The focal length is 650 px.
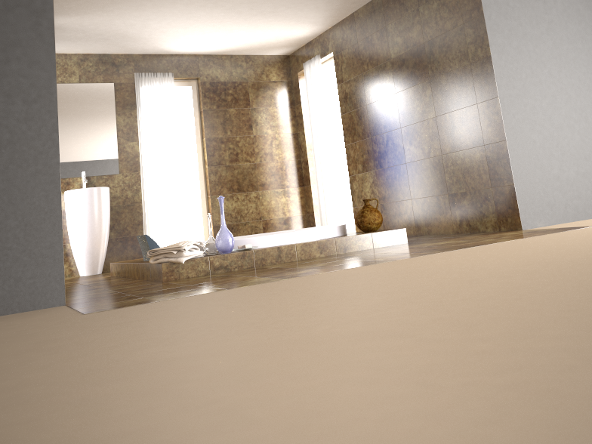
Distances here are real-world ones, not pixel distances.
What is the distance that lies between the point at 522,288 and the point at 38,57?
297cm

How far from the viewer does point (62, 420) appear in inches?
49.6

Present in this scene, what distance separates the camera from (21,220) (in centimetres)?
368

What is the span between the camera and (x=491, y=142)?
17.4 feet

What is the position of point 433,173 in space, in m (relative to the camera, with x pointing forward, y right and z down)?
(6.08, 1.29, -0.45)

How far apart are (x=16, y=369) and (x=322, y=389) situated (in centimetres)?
102

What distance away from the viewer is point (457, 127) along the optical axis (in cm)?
567

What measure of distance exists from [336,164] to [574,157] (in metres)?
3.54

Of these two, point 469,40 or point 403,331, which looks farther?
point 469,40

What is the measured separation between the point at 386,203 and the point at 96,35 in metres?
3.58

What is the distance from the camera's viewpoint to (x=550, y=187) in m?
5.31

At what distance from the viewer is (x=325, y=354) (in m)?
1.50

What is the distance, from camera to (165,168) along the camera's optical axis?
7848 millimetres

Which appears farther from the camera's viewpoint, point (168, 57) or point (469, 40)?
point (168, 57)

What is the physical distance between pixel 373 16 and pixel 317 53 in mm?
1356

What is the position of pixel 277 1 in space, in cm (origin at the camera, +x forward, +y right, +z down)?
(637, -20, -222)

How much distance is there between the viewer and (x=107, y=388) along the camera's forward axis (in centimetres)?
147

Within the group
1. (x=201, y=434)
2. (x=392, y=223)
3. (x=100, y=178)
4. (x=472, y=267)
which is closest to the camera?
(x=201, y=434)

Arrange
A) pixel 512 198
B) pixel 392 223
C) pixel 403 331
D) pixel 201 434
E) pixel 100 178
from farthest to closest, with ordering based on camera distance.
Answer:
pixel 100 178 > pixel 392 223 > pixel 512 198 > pixel 403 331 > pixel 201 434

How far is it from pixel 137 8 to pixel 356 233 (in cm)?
304

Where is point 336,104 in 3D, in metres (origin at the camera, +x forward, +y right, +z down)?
(8.45, 0.53, -1.52)

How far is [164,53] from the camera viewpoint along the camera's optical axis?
7.91m

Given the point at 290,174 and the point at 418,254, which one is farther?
the point at 290,174
